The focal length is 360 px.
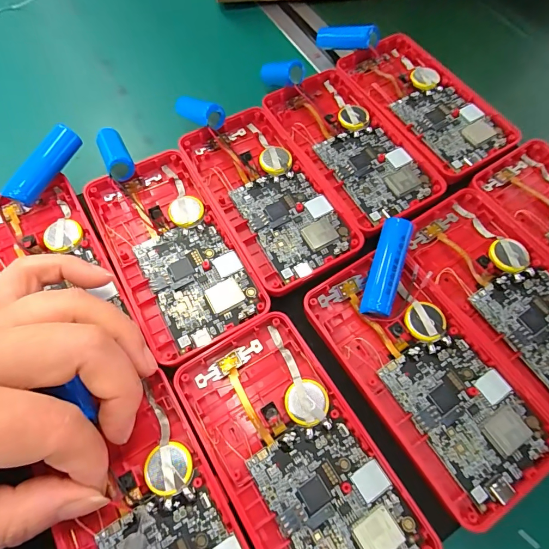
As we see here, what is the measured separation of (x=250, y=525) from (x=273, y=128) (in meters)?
0.214

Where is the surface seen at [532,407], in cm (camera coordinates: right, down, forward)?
(11.7, 6.0, 16.2)

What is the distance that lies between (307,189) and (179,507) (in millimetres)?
171

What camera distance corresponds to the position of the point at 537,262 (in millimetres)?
191

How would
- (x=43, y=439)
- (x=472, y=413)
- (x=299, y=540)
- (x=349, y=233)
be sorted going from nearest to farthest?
(x=43, y=439) → (x=299, y=540) → (x=472, y=413) → (x=349, y=233)

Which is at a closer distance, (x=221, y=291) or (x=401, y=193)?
(x=221, y=291)

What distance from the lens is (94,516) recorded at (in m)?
0.146

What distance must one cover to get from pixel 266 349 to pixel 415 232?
4.21 inches

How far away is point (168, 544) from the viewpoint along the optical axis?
0.465 feet

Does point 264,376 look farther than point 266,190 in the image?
No

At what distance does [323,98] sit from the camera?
0.251 meters

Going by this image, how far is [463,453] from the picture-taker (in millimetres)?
157

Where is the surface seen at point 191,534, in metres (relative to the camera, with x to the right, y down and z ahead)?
(-0.033, 0.104, 0.143)

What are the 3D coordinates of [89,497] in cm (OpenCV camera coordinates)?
(-6.7, 8.1, 13.1)

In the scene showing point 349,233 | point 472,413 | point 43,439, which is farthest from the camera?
point 349,233

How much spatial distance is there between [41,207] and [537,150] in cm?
30.4

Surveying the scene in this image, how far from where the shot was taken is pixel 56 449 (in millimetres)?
118

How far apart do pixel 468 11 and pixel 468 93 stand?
0.195 meters

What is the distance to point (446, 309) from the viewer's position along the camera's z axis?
0.182 m

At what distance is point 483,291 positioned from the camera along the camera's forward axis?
186 millimetres

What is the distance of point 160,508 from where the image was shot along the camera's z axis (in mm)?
147

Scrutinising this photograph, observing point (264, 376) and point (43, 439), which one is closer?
point (43, 439)
